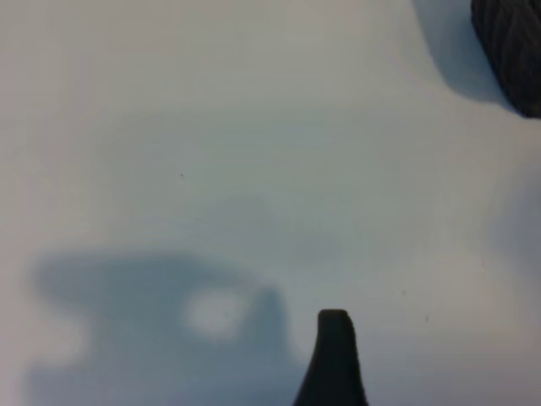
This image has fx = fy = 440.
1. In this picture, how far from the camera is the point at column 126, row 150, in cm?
37.1 centimetres
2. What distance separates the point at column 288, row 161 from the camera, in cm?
37.5 centimetres
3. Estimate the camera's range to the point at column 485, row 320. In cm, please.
32.8 centimetres
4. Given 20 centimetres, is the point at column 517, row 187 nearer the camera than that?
no
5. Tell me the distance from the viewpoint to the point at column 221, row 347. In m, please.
0.309 metres
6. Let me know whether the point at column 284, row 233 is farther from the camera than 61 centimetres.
no
